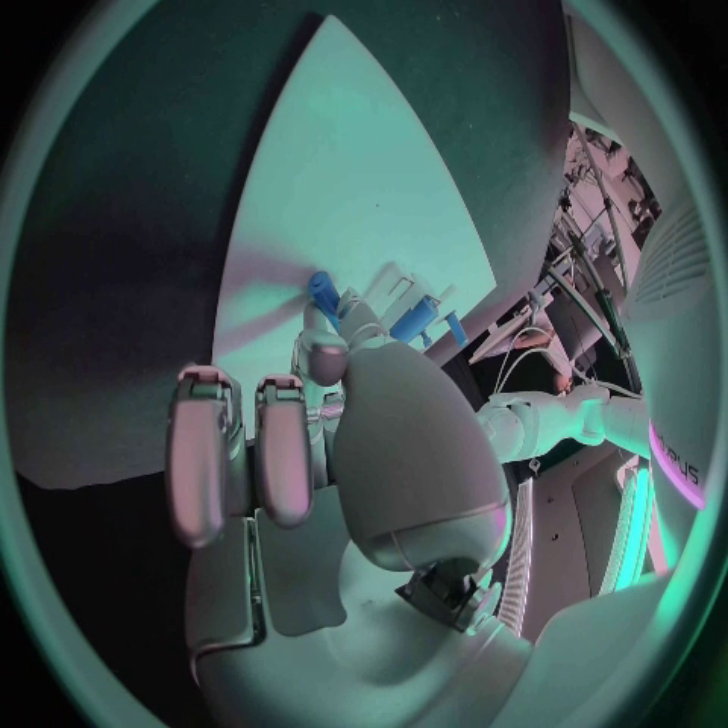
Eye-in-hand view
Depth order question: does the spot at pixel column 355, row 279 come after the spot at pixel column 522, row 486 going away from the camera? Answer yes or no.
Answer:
no
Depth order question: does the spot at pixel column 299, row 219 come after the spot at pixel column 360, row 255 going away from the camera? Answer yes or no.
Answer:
no
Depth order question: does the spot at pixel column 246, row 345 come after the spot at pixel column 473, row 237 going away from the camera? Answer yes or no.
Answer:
no
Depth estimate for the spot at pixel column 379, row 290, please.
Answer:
0.158 m
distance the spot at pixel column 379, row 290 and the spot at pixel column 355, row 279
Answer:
0.025 m
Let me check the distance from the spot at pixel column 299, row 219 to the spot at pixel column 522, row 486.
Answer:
3.695 m
